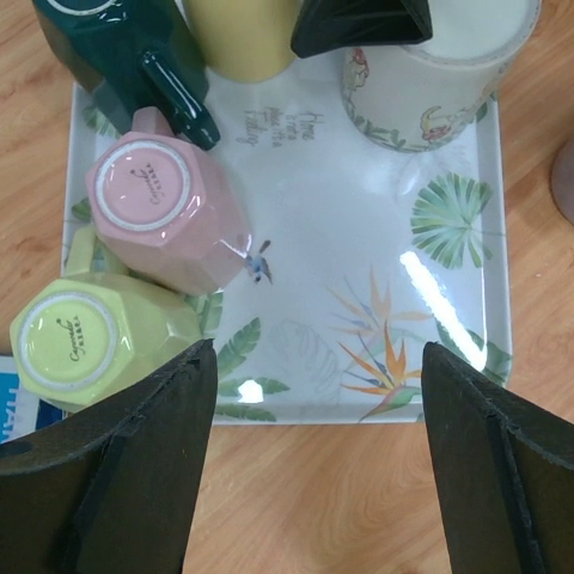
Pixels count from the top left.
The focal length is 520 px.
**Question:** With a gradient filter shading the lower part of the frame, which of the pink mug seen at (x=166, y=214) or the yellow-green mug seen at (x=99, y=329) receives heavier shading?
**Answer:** the yellow-green mug

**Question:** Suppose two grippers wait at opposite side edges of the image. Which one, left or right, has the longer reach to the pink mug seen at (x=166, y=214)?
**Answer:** right

